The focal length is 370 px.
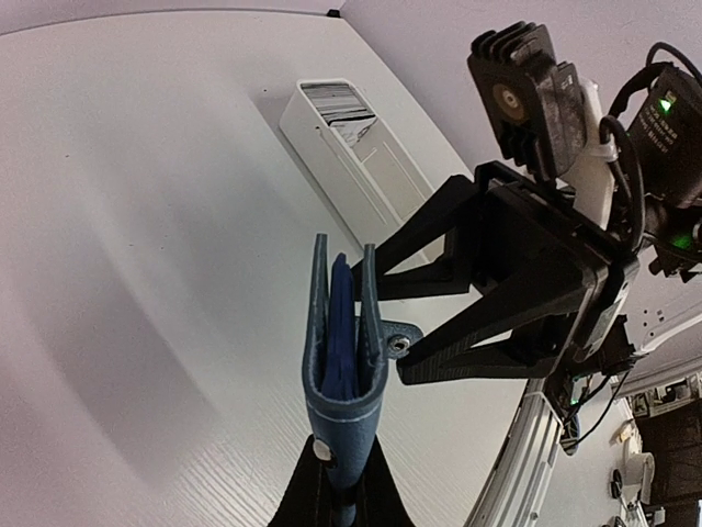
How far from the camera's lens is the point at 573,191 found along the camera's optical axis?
0.147m

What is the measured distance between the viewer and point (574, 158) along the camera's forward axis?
11.8 cm

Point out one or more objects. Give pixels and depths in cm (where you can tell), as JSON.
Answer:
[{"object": "credit cards", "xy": [335, 101], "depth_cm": 39.3}, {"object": "white tray", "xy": [378, 165]}]

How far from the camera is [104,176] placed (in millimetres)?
262

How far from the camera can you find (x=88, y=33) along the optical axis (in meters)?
0.301

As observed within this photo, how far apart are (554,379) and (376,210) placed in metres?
0.406

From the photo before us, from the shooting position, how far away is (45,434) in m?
0.166

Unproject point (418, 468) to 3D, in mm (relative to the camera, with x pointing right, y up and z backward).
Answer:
(75, -203, -317)

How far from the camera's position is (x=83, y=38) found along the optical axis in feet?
0.970

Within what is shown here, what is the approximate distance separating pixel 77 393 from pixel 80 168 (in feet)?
0.583

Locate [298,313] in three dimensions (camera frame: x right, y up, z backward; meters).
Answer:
(-0.036, -0.048, -0.319)

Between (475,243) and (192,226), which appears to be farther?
(192,226)

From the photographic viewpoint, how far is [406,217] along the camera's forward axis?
0.442m

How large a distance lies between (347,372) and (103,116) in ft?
1.113

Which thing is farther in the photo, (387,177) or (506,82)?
(387,177)

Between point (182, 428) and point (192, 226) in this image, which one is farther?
point (192, 226)

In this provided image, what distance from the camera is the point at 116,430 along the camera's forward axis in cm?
19.6

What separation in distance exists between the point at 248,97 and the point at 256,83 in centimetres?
3.2
